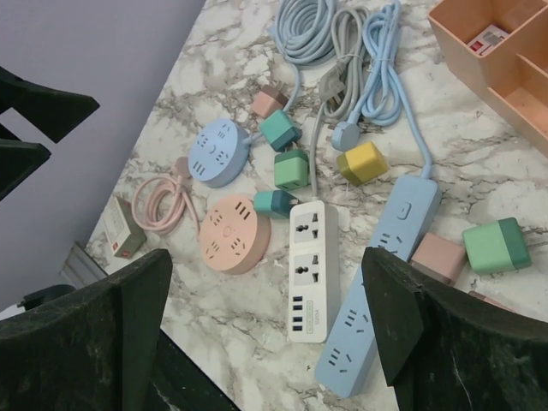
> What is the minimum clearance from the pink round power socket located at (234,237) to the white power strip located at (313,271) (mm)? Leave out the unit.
53
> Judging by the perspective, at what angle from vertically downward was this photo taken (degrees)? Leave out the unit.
42
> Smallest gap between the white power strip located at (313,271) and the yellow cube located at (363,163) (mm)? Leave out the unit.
37
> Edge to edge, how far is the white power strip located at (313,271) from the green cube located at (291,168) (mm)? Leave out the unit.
40
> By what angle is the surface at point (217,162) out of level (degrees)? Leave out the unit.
2
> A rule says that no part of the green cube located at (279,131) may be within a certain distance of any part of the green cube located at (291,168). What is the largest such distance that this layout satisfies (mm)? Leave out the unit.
16
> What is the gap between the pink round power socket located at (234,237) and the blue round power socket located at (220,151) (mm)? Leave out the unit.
44
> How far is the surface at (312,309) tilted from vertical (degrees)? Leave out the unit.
89
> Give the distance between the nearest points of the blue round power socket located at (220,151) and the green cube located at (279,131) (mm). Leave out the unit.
50
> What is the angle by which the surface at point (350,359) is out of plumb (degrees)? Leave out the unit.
89
